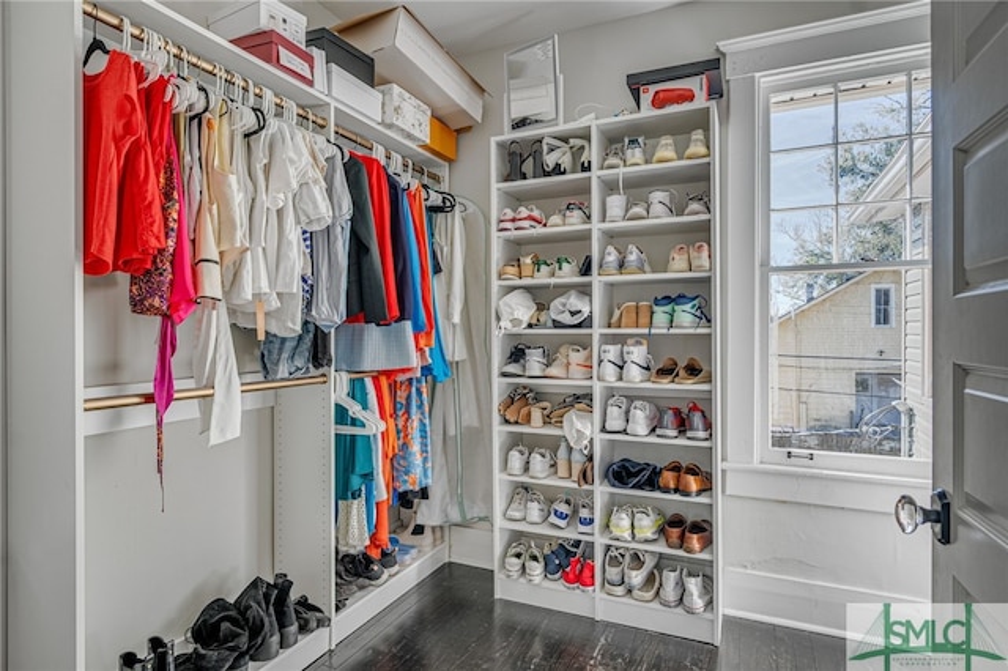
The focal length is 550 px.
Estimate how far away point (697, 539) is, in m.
2.131
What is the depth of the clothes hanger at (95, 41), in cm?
134.0
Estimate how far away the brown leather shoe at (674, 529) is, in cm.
218.7
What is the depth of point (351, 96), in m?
2.092
